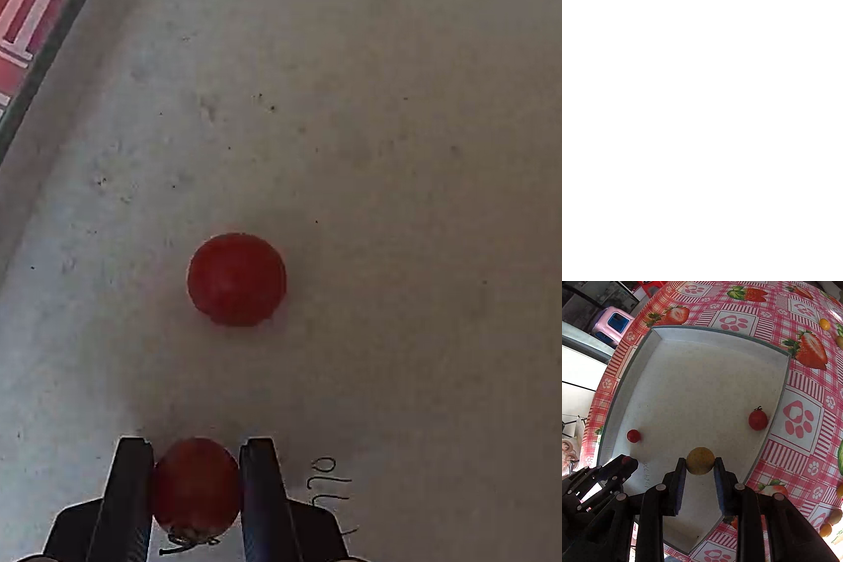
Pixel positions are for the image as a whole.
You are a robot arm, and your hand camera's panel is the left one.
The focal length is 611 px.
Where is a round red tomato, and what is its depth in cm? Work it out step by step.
Location: (235, 279)
Opposite edges: (187, 280), (286, 280)
Size in the image = 286 − 187 = 99 px
Real size ≈ 2.1 cm
Distance = focal length × real size / size in the image = 611 × 2.1 / 99 = 13.0 cm
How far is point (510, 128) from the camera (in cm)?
15.0
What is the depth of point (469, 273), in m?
0.14
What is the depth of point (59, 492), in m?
0.13
